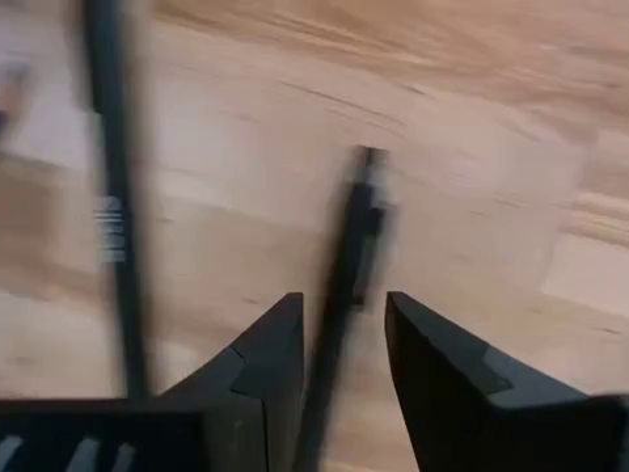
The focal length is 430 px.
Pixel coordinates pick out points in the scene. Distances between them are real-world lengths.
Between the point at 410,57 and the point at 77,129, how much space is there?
0.093 m

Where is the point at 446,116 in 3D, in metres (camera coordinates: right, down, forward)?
(0.033, -0.030, 0.107)

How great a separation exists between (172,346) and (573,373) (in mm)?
115

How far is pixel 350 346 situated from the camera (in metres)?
0.122

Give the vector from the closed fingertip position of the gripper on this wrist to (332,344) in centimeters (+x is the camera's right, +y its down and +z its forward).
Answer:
(-0.5, 1.2, 1.0)

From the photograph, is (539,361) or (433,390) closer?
(433,390)

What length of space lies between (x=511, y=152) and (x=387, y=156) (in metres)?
0.031

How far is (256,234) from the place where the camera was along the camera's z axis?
0.389 feet

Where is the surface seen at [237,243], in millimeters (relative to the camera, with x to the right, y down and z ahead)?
(-22, 2, 120)

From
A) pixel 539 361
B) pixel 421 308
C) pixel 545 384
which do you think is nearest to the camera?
pixel 545 384

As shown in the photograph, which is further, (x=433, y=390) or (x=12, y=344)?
(x=12, y=344)

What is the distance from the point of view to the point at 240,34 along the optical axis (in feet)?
0.357

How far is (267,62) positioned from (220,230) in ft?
0.153

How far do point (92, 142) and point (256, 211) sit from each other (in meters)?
0.051

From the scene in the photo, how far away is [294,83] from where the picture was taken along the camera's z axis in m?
0.110

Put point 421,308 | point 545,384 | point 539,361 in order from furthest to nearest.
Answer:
point 539,361 → point 421,308 → point 545,384

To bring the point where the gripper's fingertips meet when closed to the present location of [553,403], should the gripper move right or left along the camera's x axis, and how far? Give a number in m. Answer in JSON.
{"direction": "right", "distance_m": 0.023}

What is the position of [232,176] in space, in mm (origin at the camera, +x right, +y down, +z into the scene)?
(-22, -16, 116)

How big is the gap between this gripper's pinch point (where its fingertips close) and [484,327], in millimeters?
38

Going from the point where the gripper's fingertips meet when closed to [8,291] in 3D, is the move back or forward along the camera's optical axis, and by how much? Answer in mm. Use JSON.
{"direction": "forward", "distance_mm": 22}

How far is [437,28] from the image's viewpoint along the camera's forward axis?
10.3cm

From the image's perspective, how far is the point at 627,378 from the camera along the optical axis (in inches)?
4.53

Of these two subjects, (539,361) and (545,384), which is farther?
(539,361)

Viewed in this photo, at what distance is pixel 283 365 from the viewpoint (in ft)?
0.224

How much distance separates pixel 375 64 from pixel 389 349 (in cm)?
7.0

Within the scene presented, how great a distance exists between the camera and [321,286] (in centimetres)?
11.9

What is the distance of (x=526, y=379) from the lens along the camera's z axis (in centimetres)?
6.3
